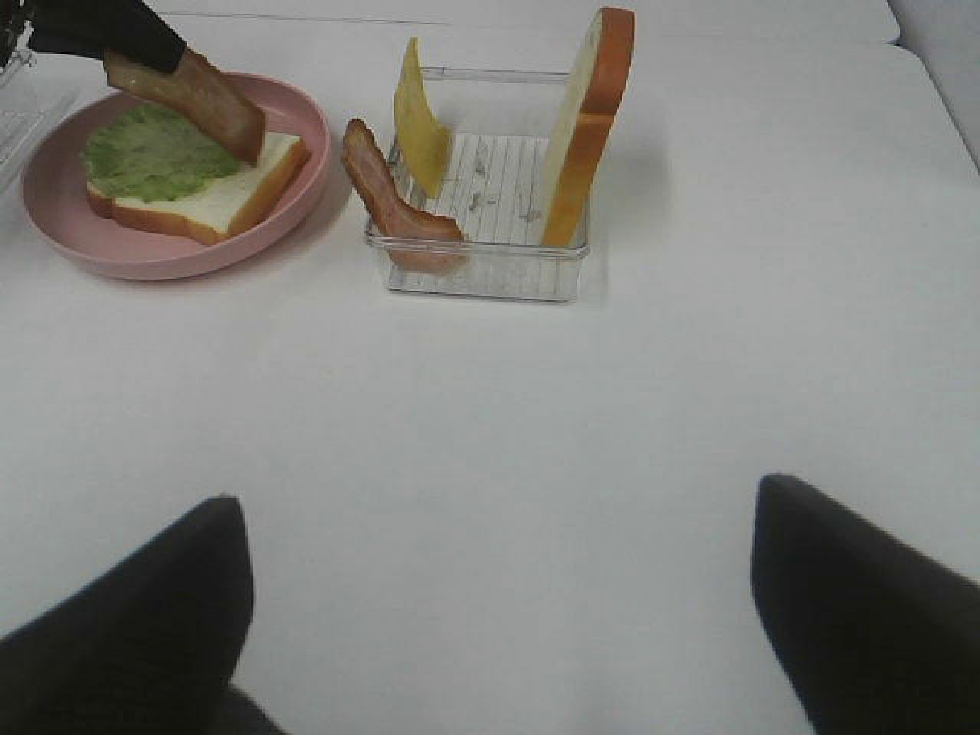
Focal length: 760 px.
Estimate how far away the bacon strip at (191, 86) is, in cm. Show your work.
True size: about 3.5 cm
Edge pixels: (178, 111), (206, 62)
Size in the image = sqrt((206 - 178)^2 + (111 - 62)^2) = 56 px
Distance = focal length * true size / size in the image = 760 * 3.5 / 56 = 47.5 cm
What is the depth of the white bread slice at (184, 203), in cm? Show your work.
True size: about 12.1 cm
Edge pixels: (119, 222), (296, 172)
Size in the image = sqrt((296 - 119)^2 + (222 - 172)^2) = 184 px
Distance = focal length * true size / size in the image = 760 * 12.1 / 184 = 50.0 cm
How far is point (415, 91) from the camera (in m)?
0.538
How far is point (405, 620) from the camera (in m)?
0.353
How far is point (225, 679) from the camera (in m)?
0.110
